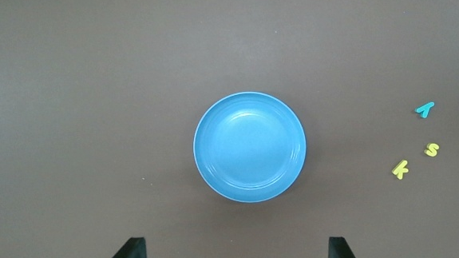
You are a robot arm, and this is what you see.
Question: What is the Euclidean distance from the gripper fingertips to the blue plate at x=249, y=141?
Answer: approx. 39.7 cm

